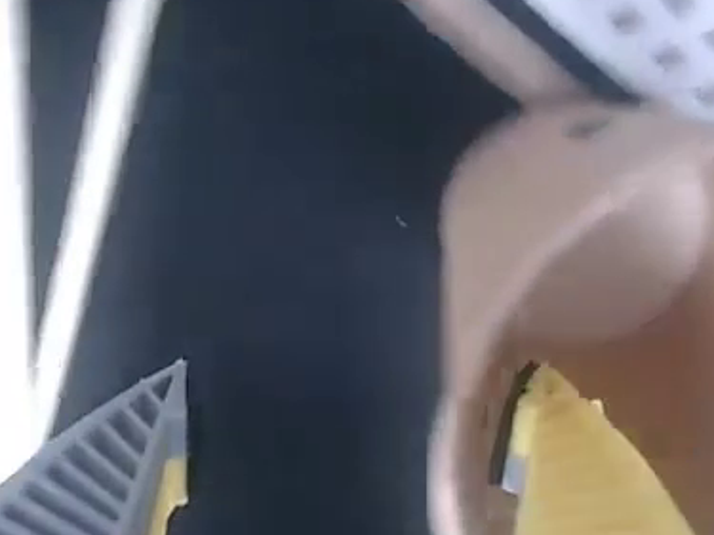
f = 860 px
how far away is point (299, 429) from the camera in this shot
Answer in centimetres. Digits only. 20.7
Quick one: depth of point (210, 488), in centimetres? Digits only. 21.1
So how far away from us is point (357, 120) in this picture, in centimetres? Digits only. 18.4
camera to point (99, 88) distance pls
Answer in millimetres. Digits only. 180
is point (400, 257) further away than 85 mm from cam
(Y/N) Y
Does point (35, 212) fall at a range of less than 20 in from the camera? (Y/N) Y
